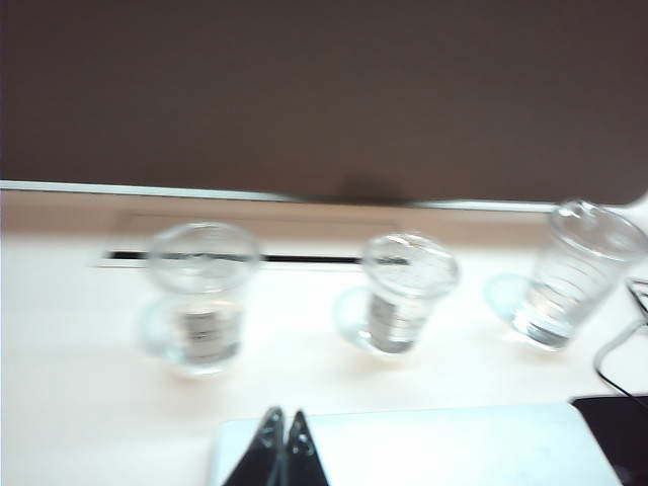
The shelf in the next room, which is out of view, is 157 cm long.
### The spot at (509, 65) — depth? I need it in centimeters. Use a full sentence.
The camera depth at the spot at (509, 65) is 58.3 cm.

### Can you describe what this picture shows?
A blurry view of clear cups standing on a white surface, with a dark panel behind them and the tips of a dark gripper at the bottom.

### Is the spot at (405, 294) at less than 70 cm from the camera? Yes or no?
Yes

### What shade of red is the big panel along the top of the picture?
It's dark brown, not red.

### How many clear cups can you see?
Three clear cups.

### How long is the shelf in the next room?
157 cm

